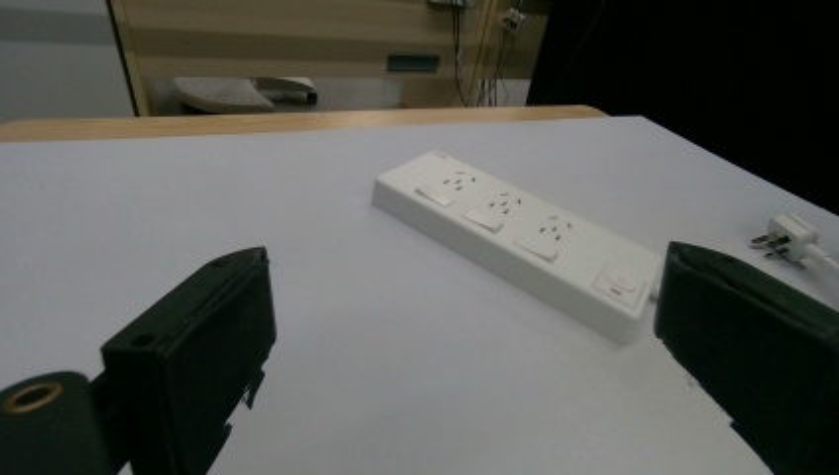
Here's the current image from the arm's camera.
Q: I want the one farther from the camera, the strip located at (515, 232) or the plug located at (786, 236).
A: plug
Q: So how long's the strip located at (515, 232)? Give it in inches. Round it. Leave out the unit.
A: 8
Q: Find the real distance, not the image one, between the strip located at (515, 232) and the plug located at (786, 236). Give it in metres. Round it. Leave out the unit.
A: 0.27
